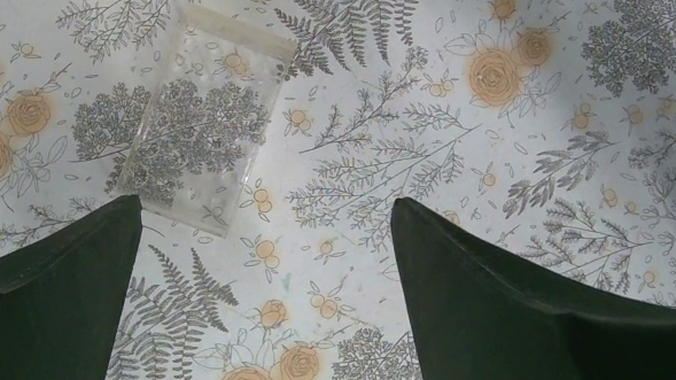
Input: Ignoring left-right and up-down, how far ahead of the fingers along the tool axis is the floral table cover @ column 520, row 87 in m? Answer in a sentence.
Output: Counting only the direction the gripper points, the floral table cover is ahead of the jaw tips by 0.192 m.
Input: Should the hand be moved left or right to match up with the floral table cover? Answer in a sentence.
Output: Relative to the end effector, the floral table cover falls on the right.
